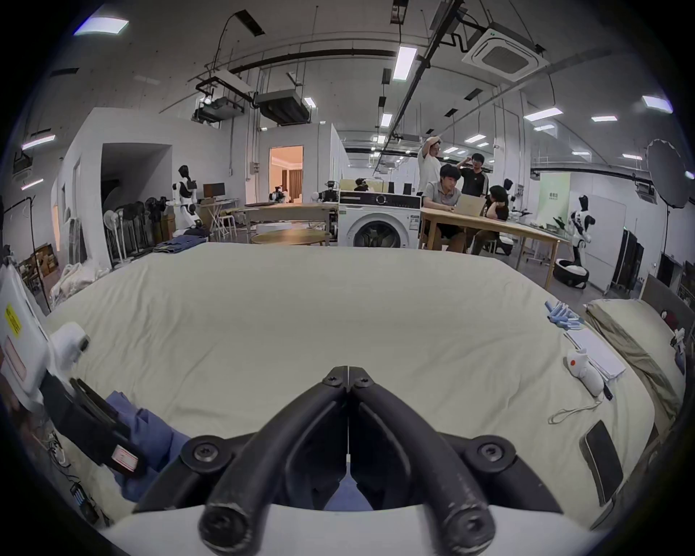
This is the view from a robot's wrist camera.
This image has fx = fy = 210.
How far does the camera sit from the surface at (504, 276)?
71.2 centimetres
How far does the camera sit from the surface at (245, 413)?
20.5 centimetres
How far does the camera sit from the surface at (290, 217)?
156.3 centimetres
